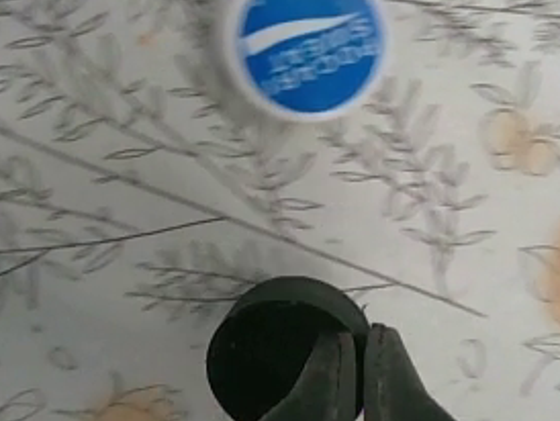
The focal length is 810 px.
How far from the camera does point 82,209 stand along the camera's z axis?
0.16 metres

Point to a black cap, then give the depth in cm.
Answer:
(266, 340), 15.1 cm

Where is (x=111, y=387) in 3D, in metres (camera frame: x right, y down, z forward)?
(-0.035, 0.037, 0.173)

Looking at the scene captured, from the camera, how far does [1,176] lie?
154 mm

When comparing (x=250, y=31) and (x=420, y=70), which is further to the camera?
(x=420, y=70)

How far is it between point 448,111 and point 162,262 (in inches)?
2.55

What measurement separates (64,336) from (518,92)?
0.10m

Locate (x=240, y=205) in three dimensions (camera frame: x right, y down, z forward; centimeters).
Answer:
(-0.8, -0.1, 16.2)

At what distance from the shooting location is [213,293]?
0.17m

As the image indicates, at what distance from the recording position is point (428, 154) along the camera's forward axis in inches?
6.42

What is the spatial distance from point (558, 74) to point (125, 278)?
97 mm

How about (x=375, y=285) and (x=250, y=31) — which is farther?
(x=375, y=285)

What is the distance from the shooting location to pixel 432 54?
0.510 feet

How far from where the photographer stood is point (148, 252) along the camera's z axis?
163 mm

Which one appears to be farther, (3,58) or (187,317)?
(187,317)

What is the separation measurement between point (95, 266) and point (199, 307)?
22 millimetres

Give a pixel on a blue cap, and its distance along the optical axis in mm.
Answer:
[307,37], 136 mm

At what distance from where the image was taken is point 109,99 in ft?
0.49

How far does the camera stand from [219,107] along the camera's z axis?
154 millimetres
